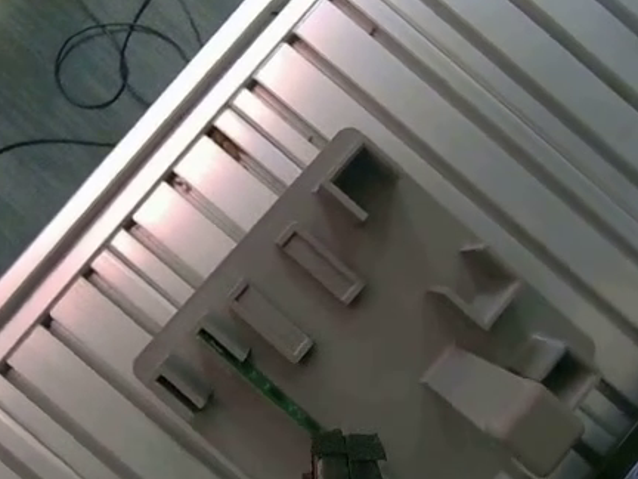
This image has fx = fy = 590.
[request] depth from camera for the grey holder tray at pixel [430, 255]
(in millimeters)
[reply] 370
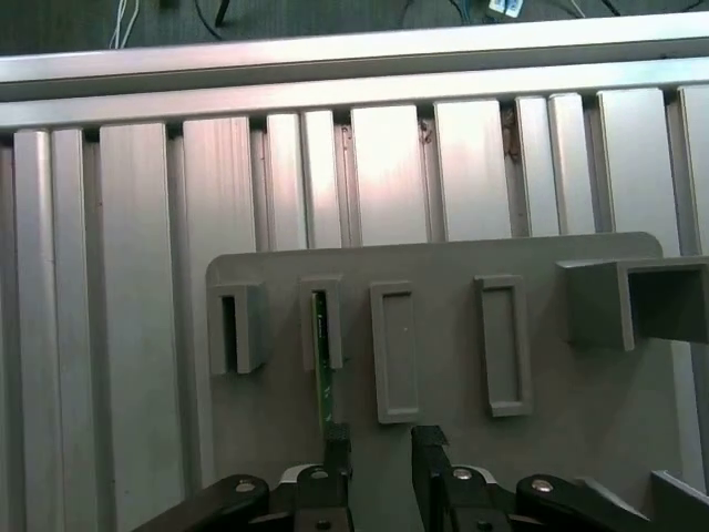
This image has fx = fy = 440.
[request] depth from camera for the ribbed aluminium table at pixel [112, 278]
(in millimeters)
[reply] 201
